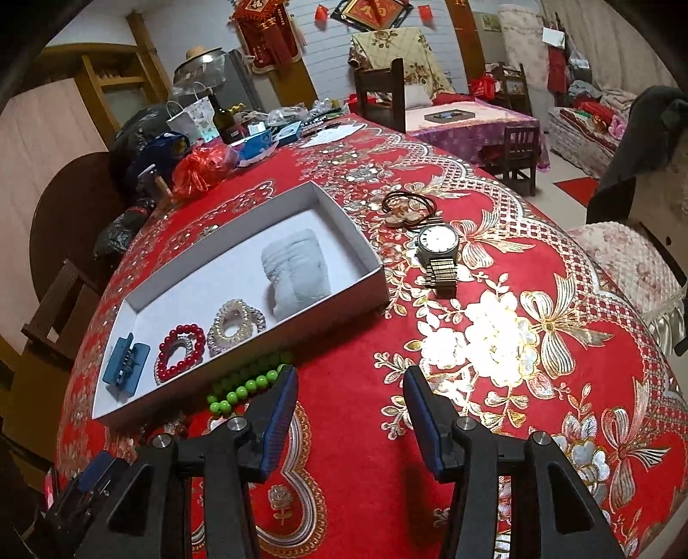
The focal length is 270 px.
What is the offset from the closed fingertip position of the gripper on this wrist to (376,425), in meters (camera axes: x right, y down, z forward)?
(0.016, 0.033, 0.014)

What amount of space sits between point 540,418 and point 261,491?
0.173 m

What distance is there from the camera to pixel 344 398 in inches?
6.29

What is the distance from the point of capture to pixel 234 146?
0.585m

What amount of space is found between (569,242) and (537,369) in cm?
13.9

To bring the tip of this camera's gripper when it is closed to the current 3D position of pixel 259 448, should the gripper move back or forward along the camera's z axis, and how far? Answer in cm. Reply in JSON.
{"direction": "back", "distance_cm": 5.9}

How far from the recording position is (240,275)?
28.0 cm

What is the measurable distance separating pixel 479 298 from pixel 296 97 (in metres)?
2.795

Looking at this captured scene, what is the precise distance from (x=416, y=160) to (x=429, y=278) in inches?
9.93

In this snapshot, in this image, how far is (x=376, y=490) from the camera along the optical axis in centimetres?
11.8

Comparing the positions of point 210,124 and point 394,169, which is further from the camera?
point 210,124

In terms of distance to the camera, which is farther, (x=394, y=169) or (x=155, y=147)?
(x=155, y=147)

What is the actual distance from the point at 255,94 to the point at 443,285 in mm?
2145

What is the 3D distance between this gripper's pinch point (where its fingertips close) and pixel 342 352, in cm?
5.3

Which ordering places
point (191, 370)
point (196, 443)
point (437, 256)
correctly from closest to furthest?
point (196, 443), point (191, 370), point (437, 256)

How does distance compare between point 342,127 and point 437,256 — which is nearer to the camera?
point 437,256

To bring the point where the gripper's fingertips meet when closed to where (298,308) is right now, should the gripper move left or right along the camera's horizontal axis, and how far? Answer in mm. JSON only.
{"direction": "left", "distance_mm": 34}

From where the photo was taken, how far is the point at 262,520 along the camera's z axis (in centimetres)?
11.8

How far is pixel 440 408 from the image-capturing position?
87 mm

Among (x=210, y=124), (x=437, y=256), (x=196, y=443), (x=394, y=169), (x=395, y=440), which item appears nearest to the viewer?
(x=196, y=443)

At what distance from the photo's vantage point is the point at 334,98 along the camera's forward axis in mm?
2084

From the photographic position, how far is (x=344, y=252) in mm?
248

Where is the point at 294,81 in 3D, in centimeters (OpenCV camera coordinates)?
(-49.9, -217.6, 185.1)

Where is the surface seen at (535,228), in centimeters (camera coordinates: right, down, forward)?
(17.8, -7.3, 19.5)

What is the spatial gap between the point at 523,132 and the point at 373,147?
136.2 cm

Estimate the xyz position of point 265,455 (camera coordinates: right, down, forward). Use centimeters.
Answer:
(-2.4, 4.5, 6.9)

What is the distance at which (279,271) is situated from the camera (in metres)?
0.201
